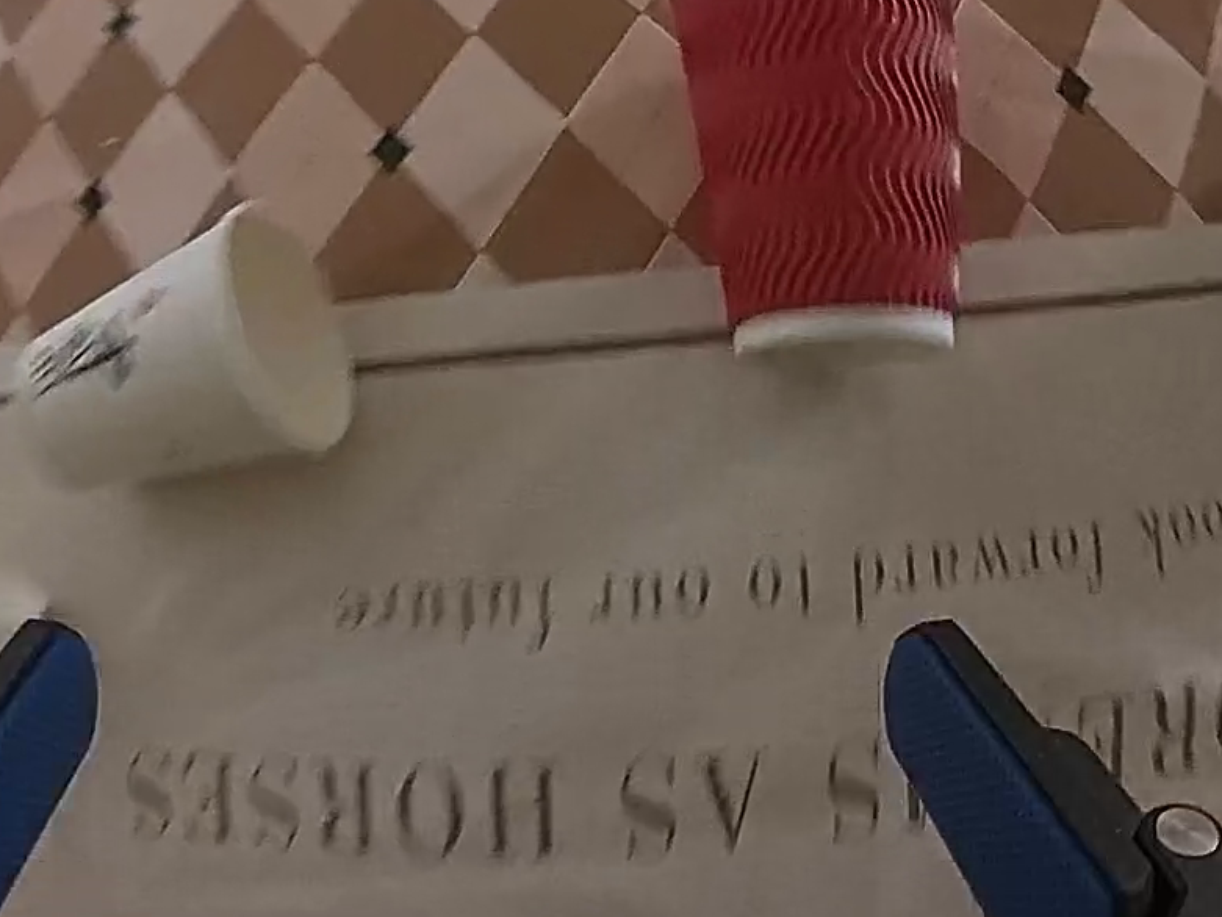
(1) How wide is the white paper cup seen at column 212, row 362 from the gripper's point of view?
Solution: 0.061m
(2) Which of the red paper cup seen at column 811, row 22 and the checkered cloth seen at column 377, row 22 is at the greater distance from the camera?
Solution: the checkered cloth
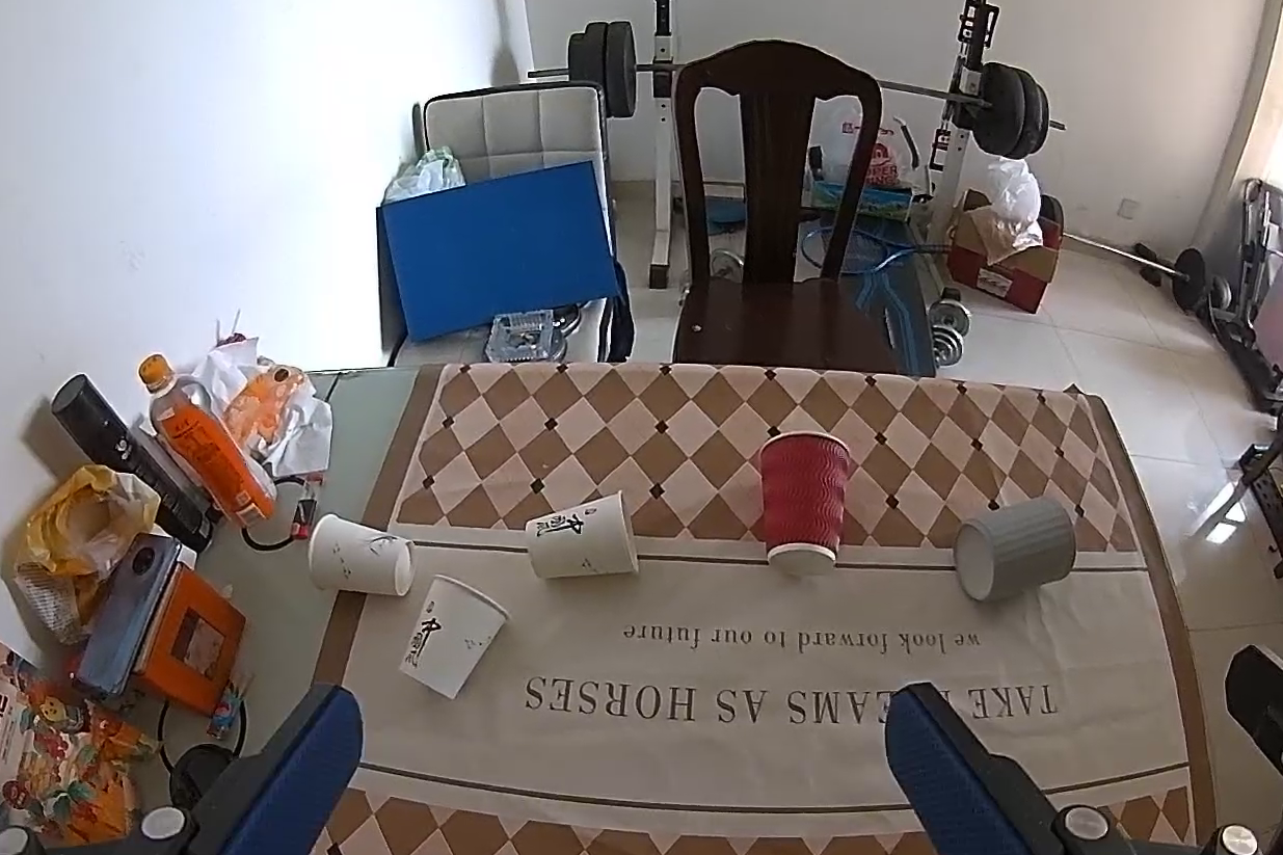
(3) How wide is the red paper cup seen at column 802, row 469 from the gripper's point of view?
Solution: 0.074m
